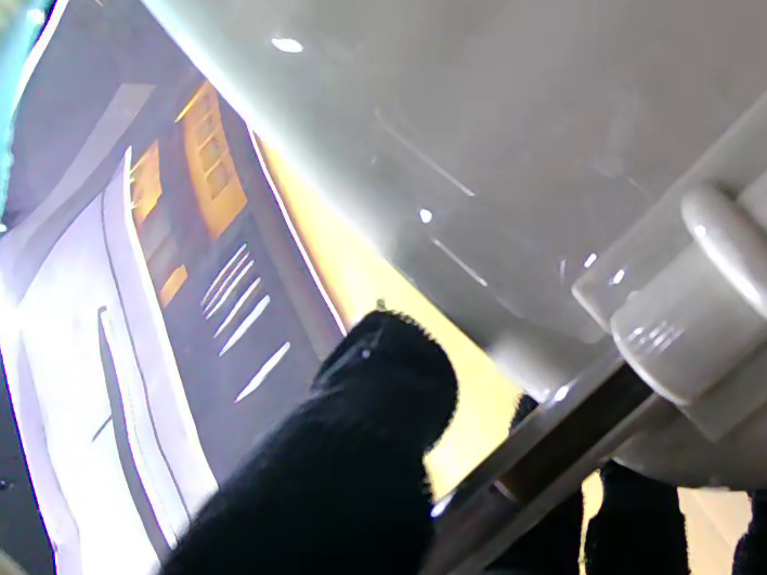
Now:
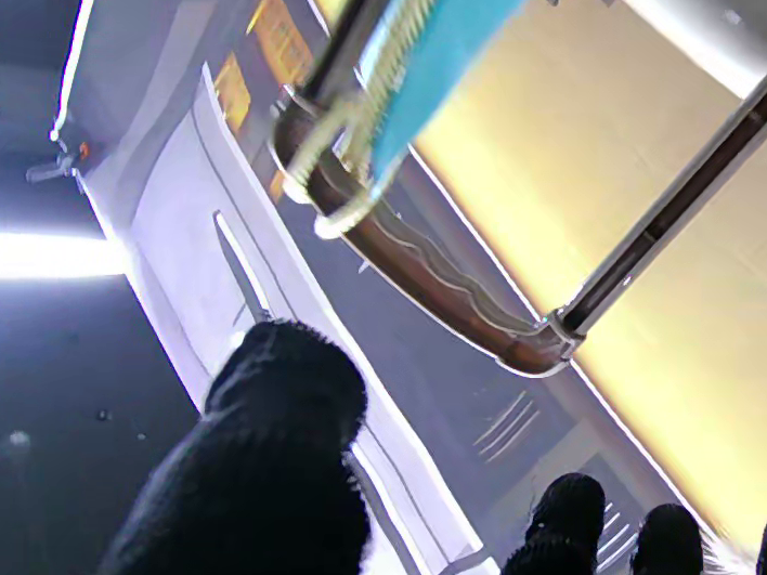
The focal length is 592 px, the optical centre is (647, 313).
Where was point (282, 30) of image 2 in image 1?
[207, 126]
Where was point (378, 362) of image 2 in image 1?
hidden
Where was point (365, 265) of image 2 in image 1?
[243, 394]
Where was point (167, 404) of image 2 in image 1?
hidden
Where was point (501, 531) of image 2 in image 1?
out of view
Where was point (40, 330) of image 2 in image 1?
out of view
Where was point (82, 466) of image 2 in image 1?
out of view
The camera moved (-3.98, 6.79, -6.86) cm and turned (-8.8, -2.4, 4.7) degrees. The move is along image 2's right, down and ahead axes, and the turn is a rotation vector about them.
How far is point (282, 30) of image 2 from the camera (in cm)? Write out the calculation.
Match in image 1: (207, 126)
Lens distortion: small
Corrected for the turn = (207, 126) rotated by (8.8, 2.4, -4.7) degrees = (203, 66)
Shift in x = 203 - 282 = -79 px
Pixels from centre = 203 - 647 = -444 px
Depth = (focal length * move right - pixels from centre * move ahead) / shift = (592 * (-3.98) - (-444) * (-6.86)) / (-79) = (-2356.16 - 3045.84) / (-79) = -5402 / (-79) = 68.4 cm
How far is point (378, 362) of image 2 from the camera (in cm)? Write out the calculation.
Match in image 1: hidden, so can't triangulate
Depth ≈ 61.2 cm
